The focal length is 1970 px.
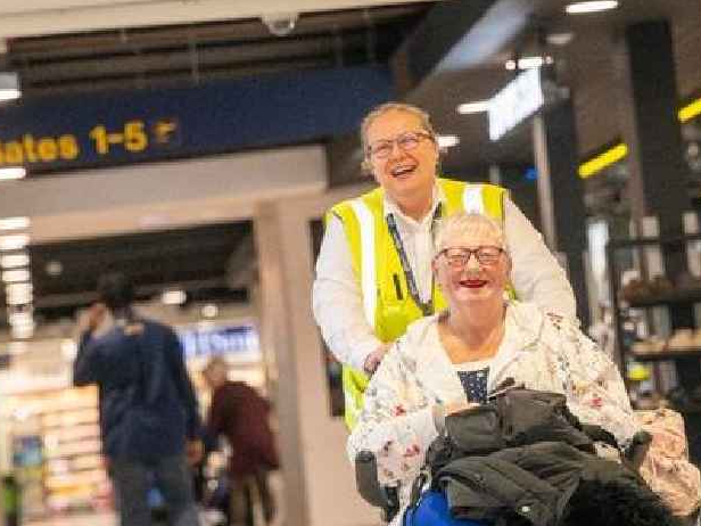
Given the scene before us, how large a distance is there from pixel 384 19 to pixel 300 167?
1.61 meters

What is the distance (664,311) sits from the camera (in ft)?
37.5

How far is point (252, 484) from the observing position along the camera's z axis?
16.0m

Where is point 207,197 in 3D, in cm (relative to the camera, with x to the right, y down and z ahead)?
(-104, -48, 1434)

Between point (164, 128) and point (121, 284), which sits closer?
point (121, 284)

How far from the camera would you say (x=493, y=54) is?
11883mm

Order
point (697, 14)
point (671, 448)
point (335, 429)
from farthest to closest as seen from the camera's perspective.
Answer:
1. point (335, 429)
2. point (697, 14)
3. point (671, 448)

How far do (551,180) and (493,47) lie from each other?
4.62 feet

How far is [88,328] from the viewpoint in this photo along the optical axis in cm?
1020

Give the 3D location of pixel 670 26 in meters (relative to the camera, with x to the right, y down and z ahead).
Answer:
(1.95, -1.44, 11.96)

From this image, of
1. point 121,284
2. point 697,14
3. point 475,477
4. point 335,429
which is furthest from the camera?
point 335,429

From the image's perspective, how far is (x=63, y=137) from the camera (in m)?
11.9

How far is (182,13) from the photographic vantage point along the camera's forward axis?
21.0 feet

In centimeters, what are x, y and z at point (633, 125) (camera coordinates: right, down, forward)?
(173, -84, 1201)

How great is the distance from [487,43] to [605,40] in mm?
1292

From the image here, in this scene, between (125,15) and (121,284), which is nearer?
(125,15)

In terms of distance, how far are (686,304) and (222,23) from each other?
3577 millimetres

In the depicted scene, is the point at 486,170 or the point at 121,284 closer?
the point at 121,284

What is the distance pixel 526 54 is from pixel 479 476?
842cm

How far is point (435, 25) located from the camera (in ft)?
38.9

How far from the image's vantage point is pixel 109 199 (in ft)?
46.4

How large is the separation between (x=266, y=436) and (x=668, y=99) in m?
5.28

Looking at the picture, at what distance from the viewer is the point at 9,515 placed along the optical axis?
22514 millimetres
